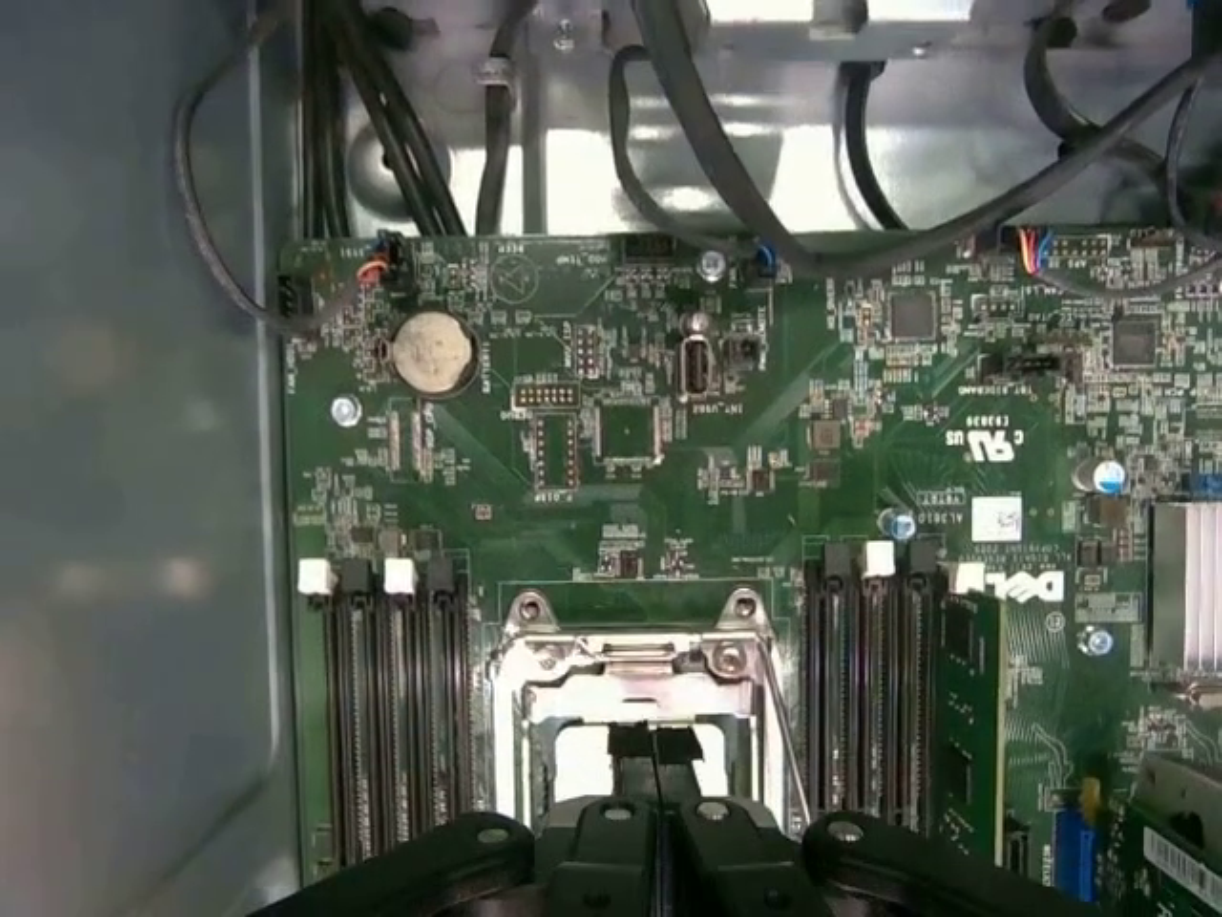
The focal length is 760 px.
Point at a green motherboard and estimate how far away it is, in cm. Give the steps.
Location: (600, 434)
Edges: (295, 564), (1184, 570)
Apparent size = √((1184 − 295)² + (570 − 564)²) = 889 px
True size ≈ 22.1 cm
Depth = focal length × true size / apparent size = 760 × 22.1 / 889 = 18.9 cm
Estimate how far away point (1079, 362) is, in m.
0.194
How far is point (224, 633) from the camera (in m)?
0.170
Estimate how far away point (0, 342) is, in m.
0.108
